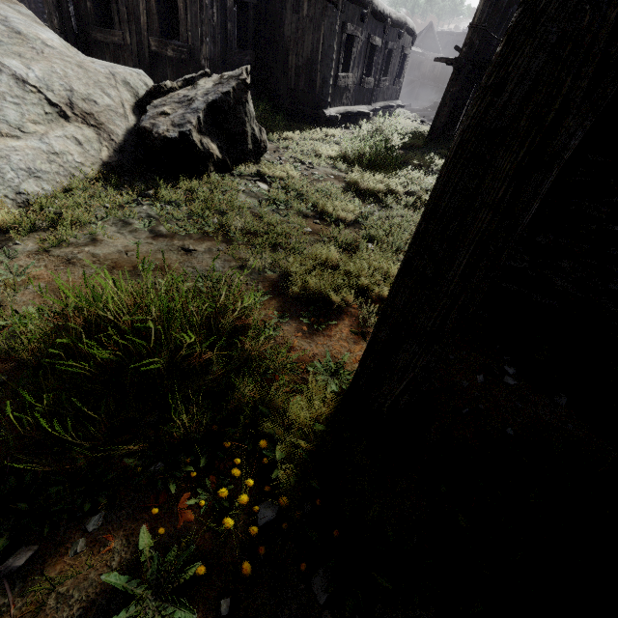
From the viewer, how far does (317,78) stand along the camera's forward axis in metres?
8.95

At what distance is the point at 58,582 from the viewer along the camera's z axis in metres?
1.26

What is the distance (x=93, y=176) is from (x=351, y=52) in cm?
914

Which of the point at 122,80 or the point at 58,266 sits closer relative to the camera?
the point at 58,266

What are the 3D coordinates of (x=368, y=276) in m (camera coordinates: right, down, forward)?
(0.60, -0.33, 3.14)

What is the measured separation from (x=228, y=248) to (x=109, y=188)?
2044mm

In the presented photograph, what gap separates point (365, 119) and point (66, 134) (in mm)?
10928

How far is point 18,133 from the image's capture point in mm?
3680

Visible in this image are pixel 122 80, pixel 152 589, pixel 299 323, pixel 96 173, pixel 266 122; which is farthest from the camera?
pixel 266 122

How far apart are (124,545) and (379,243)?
366 centimetres

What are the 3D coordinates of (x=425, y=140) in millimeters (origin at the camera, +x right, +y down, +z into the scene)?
(4133, -5986, 10977)

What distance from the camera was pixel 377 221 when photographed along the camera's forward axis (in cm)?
454

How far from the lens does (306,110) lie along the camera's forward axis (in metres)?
9.41

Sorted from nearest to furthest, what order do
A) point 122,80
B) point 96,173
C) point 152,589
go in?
point 152,589, point 96,173, point 122,80

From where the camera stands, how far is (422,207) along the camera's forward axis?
560cm

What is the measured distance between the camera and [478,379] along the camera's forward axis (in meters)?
2.52

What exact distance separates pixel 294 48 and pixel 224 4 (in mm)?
2041

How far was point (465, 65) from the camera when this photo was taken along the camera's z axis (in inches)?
388

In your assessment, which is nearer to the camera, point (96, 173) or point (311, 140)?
point (96, 173)

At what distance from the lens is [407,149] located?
370 inches

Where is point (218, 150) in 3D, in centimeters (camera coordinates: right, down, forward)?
(-150, -264, 513)

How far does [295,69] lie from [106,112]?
6.54 metres

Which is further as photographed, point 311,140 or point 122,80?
point 311,140
